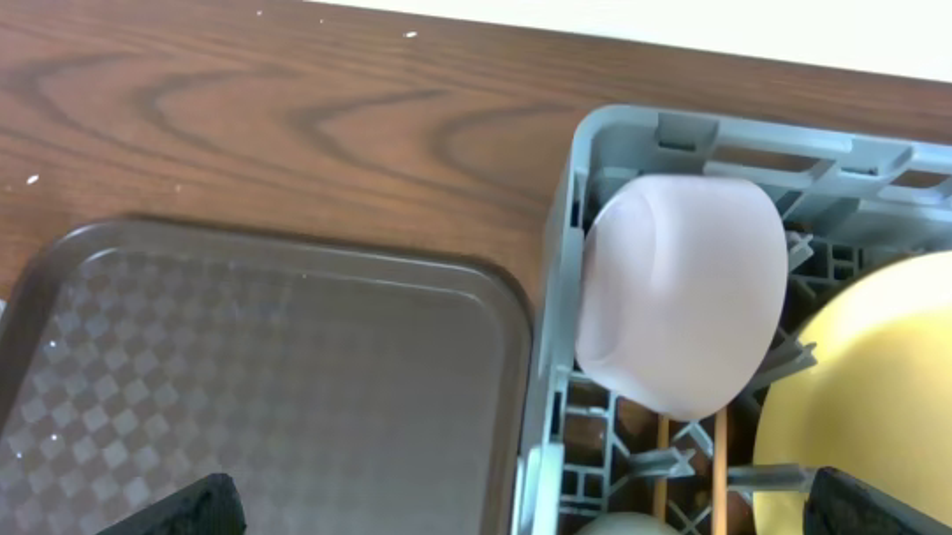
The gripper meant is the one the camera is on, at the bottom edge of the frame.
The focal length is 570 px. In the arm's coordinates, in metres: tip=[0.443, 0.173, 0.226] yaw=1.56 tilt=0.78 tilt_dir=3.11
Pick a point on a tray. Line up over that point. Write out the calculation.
Tray: at (300, 366)
Spot straight below the gripper: (505, 522)
Offset right in the image ≈ -0.121 m
Offset up in the image ≈ 0.085 m
Image right, in the arm's axes = (cos(yaw), sin(yaw)) = (cos(1.56), sin(1.56)) = (0.011, 1.000)
Image up, in the arm's axes = (-sin(yaw), cos(yaw)) = (-1.000, 0.011)
Move = offset right · image right + offset up · image up = -0.121 · (0.011, 1.000) + 0.085 · (-1.000, 0.011) = (-0.086, -0.120) m
New position = tip + move = (0.443, 0.173) + (-0.086, -0.120) = (0.357, 0.053) m
Length of the move = √((-0.086)² + (-0.120)²) = 0.148 m
Lined up to begin with (within 0.02 m)? 0.148 ≥ 0.02, so no
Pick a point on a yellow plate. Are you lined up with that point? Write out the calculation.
Yellow plate: at (933, 405)
Spot straight below the gripper: (505, 522)
Offset right in the image ≈ 0.177 m
Offset up in the image ≈ 0.046 m
Image right, in the arm's axes = (cos(yaw), sin(yaw)) = (cos(1.56), sin(1.56)) = (0.011, 1.000)
Image up, in the arm's axes = (-sin(yaw), cos(yaw)) = (-1.000, 0.011)
Move = offset right · image right + offset up · image up = 0.177 · (0.011, 1.000) + 0.046 · (-1.000, 0.011) = (-0.044, 0.178) m
New position = tip + move = (0.443, 0.173) + (-0.044, 0.178) = (0.399, 0.351) m
Length of the move = √((-0.044)² + 0.178²) = 0.183 m
Lined up (within 0.02 m)? 0.183 ≥ 0.02, so no
